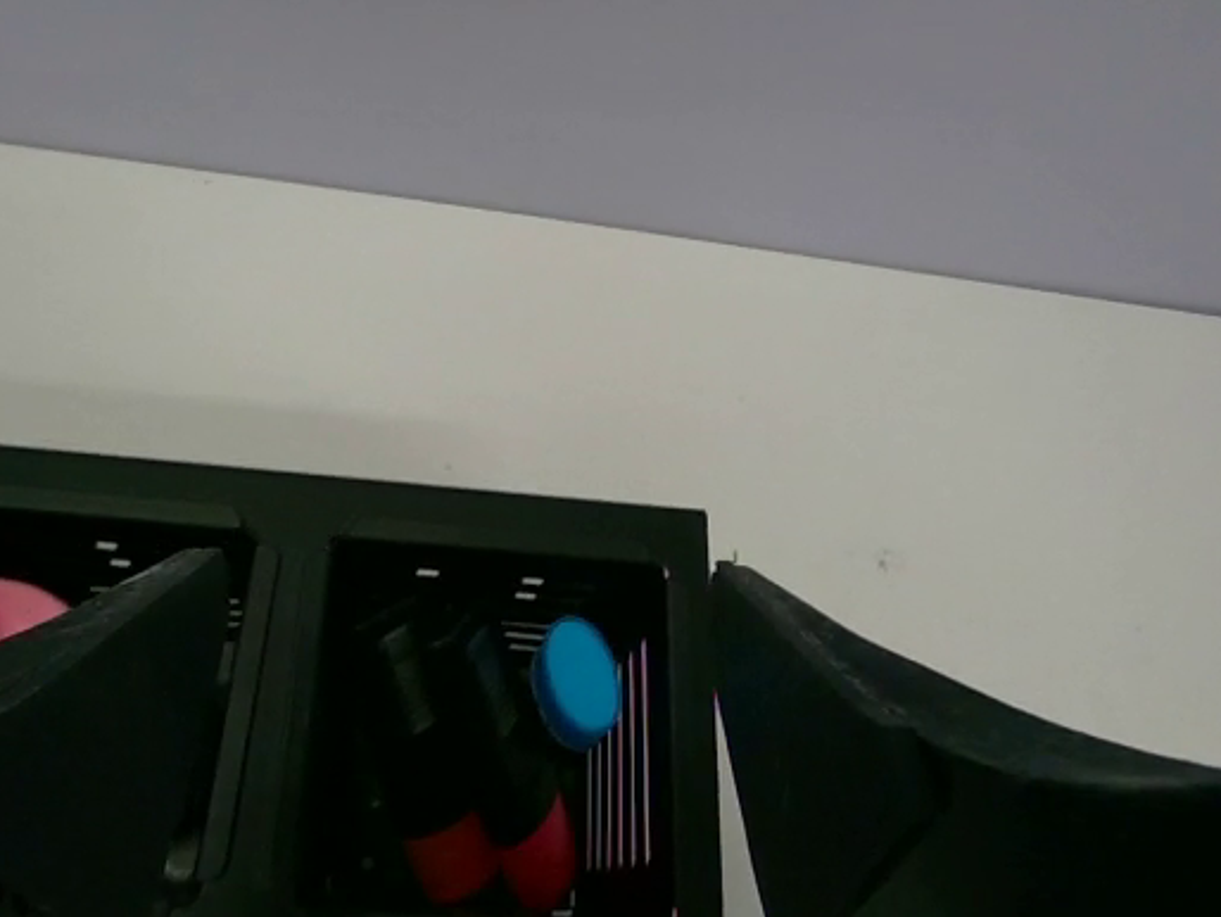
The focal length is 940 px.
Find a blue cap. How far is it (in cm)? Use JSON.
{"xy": [576, 678], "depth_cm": 19.7}
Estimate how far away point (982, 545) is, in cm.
36.9
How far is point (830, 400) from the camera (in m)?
0.39
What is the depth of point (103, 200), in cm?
39.3
